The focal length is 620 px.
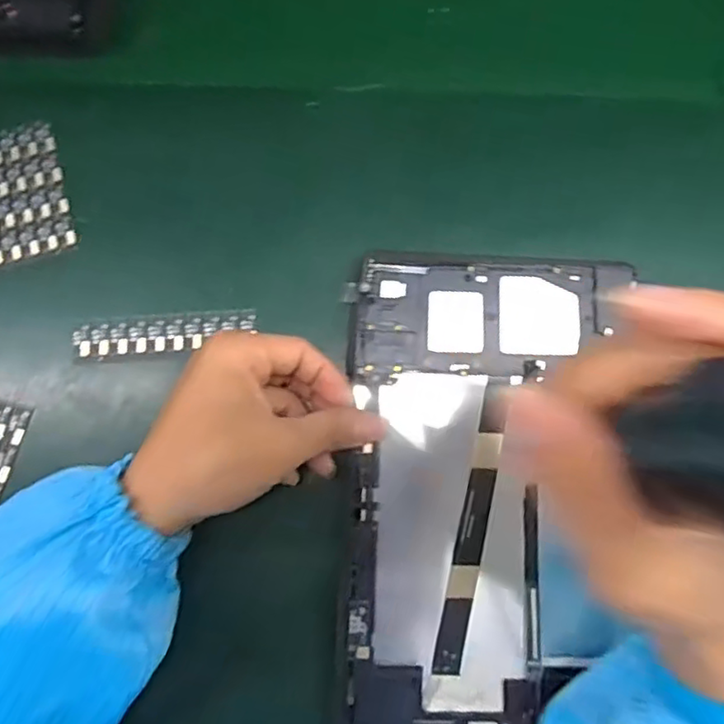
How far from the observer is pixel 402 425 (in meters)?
0.326

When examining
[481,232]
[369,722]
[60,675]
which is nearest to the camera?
[60,675]

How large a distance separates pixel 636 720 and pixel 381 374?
0.179 m

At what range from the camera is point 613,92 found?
38.1cm

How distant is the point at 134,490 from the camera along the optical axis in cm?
27.8

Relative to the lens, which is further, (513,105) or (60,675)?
(513,105)

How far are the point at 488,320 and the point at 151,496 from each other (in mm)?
182

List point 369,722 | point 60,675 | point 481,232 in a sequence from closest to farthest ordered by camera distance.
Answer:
point 60,675 → point 369,722 → point 481,232

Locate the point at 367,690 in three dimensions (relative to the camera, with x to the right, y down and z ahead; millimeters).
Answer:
(4, 153, 313)

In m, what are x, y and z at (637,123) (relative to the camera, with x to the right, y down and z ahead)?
(0.179, -0.156, 0.377)

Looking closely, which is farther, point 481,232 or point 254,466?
point 481,232

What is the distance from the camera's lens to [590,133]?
38.3 cm

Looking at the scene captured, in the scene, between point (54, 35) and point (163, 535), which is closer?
point (163, 535)

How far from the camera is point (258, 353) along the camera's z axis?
299mm

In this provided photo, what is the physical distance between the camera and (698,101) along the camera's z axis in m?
0.371

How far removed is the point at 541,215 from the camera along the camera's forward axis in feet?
1.291

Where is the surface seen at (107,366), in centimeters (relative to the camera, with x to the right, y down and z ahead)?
(-14.0, 0.0, 36.0)

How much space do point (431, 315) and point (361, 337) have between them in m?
0.040

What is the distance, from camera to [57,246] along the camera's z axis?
368mm

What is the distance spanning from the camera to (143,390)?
1.173 ft

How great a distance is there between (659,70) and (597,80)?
4.3 cm

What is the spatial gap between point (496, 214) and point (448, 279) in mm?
94

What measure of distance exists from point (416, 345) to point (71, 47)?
276 mm
